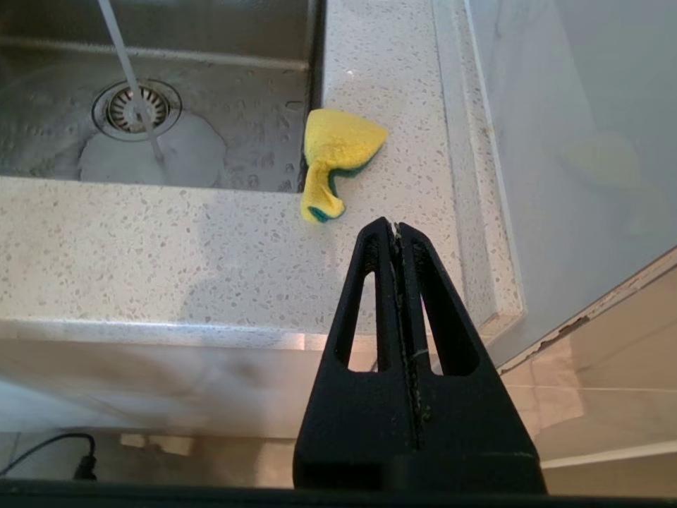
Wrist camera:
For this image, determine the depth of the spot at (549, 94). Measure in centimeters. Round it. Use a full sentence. The depth of the spot at (549, 94) is 27cm.
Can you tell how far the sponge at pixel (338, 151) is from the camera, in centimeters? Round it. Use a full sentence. In camera coordinates, the sponge at pixel (338, 151) has a depth of 34cm.
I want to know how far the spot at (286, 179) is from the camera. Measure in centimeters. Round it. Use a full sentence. Seen from the camera, the spot at (286, 179) lies at a depth of 57cm.
